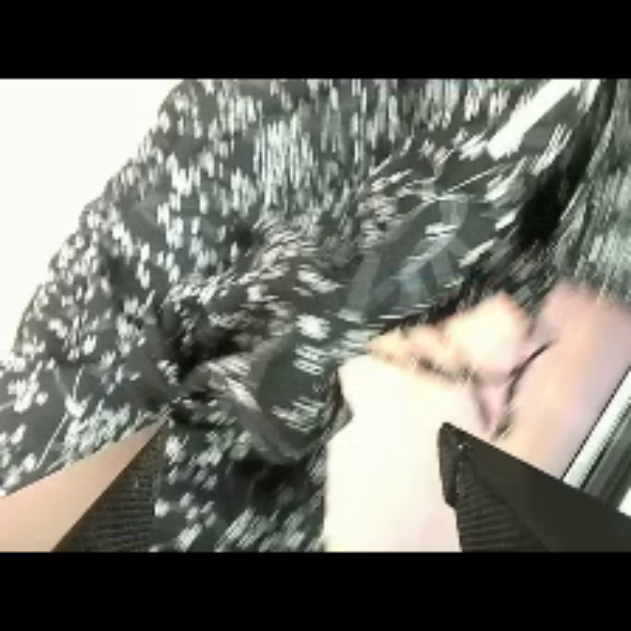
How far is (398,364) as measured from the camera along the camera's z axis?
1.556 feet

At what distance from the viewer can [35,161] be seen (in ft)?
1.56

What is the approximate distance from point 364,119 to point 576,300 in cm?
20.6

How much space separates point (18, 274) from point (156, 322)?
0.11 meters

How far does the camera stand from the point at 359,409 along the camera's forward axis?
1.517 ft

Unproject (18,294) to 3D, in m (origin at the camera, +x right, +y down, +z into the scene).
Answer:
(-0.184, -0.022, 0.451)

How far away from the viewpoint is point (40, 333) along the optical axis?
0.43 metres

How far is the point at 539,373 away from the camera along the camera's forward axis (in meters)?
0.49

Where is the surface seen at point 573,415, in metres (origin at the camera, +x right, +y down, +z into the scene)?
(0.200, 0.063, 0.486)

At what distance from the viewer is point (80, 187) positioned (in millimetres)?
474

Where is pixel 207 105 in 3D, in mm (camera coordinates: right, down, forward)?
(-58, -148, 451)

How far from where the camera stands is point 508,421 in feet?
1.57

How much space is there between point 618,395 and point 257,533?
0.918 ft

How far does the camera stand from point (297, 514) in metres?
0.44

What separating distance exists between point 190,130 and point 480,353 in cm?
25.4

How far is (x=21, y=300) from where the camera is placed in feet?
1.48

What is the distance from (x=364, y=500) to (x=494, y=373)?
131 millimetres

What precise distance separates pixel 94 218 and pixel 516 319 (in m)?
0.30
